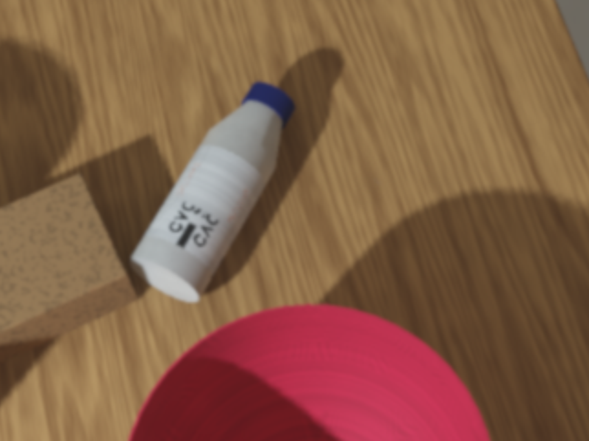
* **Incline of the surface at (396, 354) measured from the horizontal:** 81 degrees
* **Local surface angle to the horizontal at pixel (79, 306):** 89 degrees
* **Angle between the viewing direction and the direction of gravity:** 25 degrees
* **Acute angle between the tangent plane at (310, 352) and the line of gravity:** 21 degrees
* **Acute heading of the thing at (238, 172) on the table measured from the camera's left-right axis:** 63 degrees
